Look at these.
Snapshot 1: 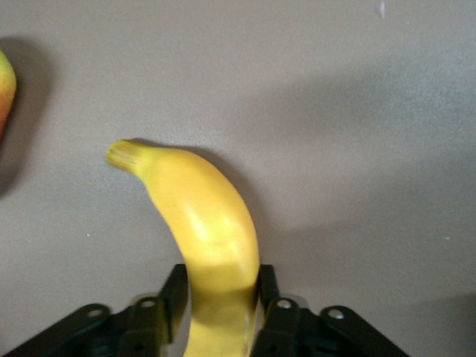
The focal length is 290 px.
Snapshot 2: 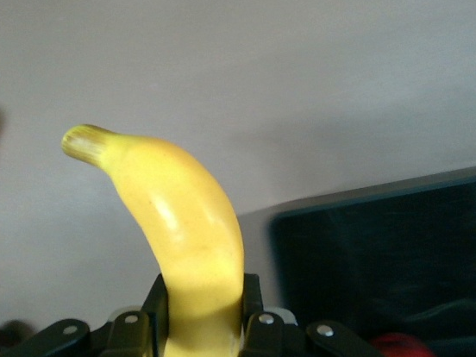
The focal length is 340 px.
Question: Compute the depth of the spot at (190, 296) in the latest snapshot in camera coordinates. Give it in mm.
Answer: 135mm

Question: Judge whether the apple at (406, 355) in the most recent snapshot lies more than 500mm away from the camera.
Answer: nope

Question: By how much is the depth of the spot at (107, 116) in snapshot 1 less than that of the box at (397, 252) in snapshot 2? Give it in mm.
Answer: 168mm

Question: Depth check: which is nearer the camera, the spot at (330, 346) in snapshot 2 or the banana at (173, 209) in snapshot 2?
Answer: the spot at (330, 346) in snapshot 2

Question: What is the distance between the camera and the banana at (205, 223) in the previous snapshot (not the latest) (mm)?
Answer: 136mm

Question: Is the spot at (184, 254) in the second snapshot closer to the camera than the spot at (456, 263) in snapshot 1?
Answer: yep

